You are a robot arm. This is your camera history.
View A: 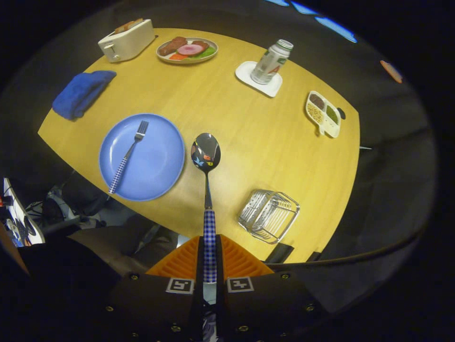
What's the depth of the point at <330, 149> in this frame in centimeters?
Roughly 41.2 cm from the viewpoint.
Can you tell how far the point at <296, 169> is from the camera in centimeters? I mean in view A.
Maybe 38.3 cm.
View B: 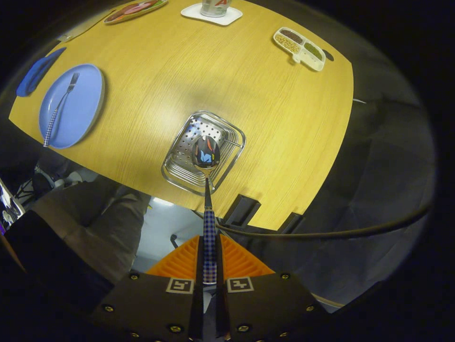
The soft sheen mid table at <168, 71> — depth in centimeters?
21.4 cm or so.
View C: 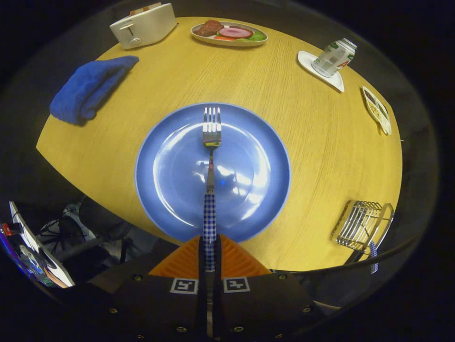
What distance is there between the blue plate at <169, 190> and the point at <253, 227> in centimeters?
Looks like 12.7 cm.
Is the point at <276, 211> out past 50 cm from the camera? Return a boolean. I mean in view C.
false
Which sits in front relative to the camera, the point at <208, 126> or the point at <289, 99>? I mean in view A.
The point at <208, 126>.
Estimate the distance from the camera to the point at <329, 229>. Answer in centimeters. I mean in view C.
About 22.2 cm.
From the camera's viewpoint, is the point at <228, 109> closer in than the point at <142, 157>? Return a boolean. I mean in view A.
false
